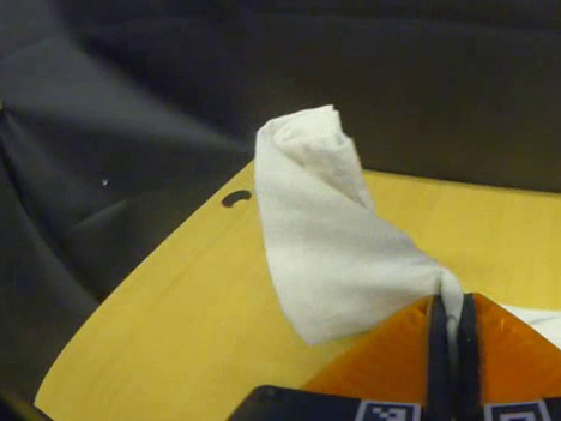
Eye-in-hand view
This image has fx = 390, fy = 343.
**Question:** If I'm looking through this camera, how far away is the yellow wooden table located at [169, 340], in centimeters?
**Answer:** 38.2 cm

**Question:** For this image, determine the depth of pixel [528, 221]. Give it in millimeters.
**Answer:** 349 mm

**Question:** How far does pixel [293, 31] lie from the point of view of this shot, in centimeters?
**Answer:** 30.1 cm

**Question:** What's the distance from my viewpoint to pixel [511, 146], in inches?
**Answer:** 11.9 in

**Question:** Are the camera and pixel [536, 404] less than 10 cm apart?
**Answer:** yes

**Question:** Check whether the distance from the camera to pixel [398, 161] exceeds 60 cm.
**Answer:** no

